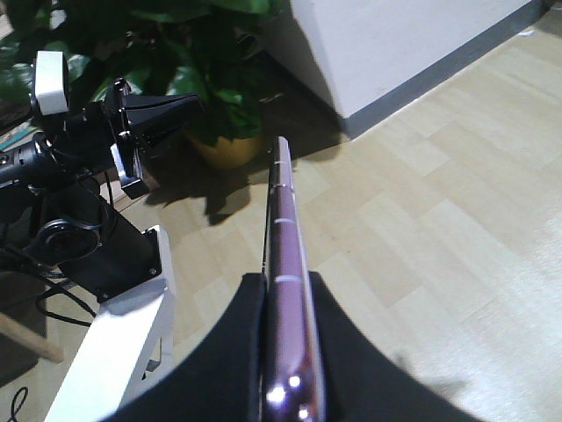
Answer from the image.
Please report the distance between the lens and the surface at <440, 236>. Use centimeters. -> 130.1 centimeters
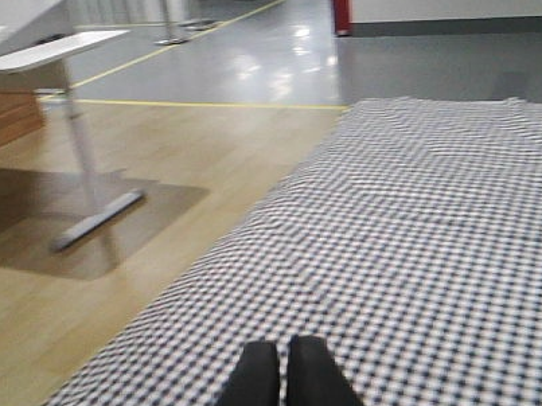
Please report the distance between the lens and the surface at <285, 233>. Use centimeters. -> 118.5 centimeters
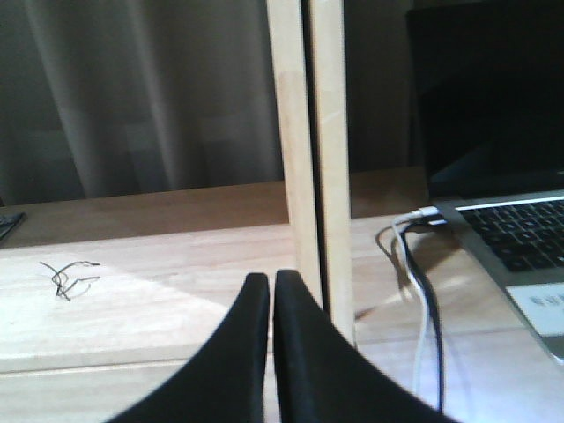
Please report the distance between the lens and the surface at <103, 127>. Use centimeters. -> 66.7 centimeters
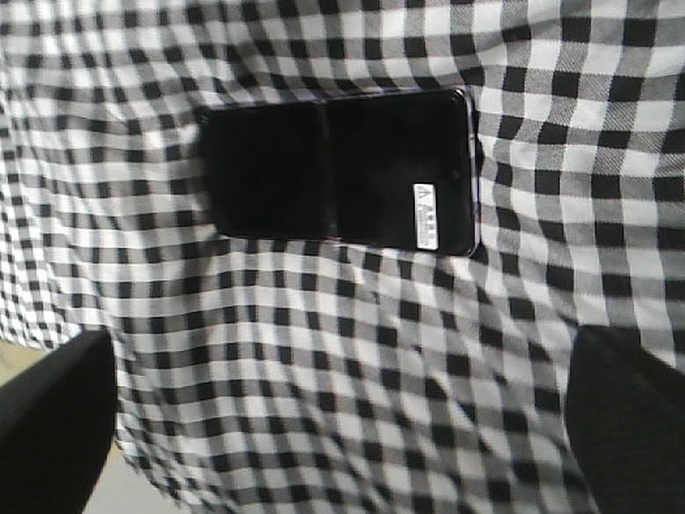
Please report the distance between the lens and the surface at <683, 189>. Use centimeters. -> 23.4 centimeters
